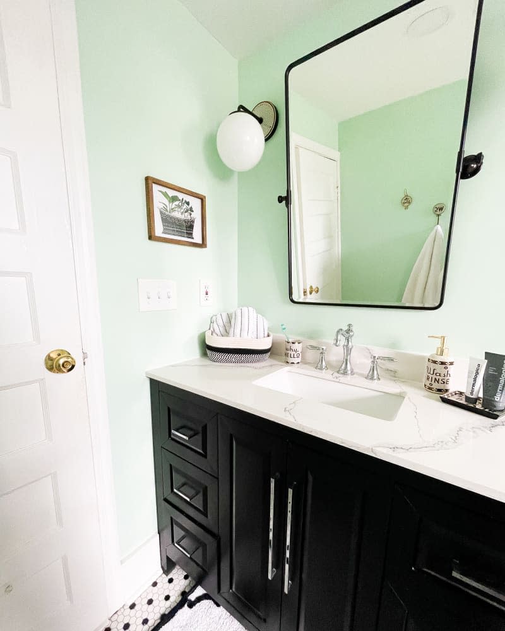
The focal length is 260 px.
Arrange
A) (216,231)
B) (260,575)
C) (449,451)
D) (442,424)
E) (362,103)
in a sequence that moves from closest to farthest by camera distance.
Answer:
(449,451) < (442,424) < (260,575) < (362,103) < (216,231)

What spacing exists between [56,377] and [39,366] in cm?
6

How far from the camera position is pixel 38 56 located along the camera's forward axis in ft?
2.25

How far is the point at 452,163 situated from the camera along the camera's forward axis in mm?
828

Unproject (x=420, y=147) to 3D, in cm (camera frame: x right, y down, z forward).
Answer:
(58, -58, 88)

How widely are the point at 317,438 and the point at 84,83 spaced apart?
4.04 feet

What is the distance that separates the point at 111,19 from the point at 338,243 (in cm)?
107

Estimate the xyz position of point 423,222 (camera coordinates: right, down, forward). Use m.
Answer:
(0.60, -0.33, 0.91)

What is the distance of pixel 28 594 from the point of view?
775 mm

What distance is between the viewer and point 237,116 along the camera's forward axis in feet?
3.38

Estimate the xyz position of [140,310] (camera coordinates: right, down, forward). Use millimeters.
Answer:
(-430, -18, 985)

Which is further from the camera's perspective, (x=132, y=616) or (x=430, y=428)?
(x=132, y=616)

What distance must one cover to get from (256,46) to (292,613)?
7.05ft

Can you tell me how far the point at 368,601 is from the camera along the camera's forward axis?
61 centimetres

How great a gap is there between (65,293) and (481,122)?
4.54 ft

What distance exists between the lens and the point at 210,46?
1.13 metres

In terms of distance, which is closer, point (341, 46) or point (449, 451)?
point (449, 451)

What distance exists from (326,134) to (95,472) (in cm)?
156

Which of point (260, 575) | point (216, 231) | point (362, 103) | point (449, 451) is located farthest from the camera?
point (216, 231)

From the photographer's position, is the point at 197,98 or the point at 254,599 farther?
the point at 197,98

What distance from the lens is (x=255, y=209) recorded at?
1.30m

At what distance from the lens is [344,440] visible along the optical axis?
58 cm

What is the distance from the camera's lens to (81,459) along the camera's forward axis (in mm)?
864
